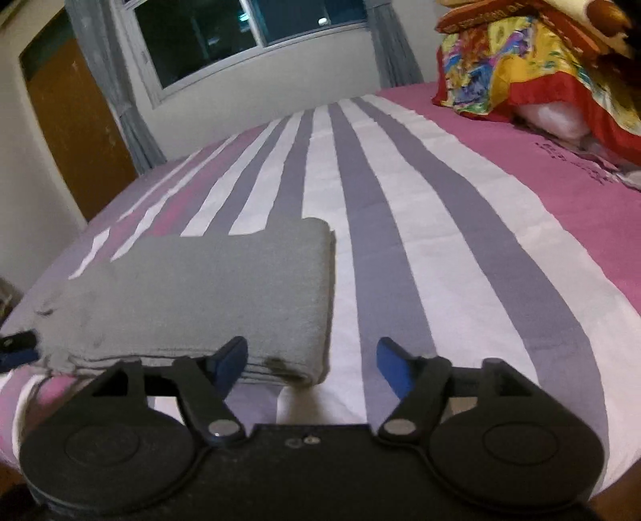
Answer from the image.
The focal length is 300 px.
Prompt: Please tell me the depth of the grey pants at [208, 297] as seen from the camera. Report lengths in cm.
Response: 25.8cm

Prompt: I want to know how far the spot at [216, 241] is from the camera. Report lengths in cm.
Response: 33.5cm

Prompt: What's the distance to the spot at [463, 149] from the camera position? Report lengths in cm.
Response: 37.9cm

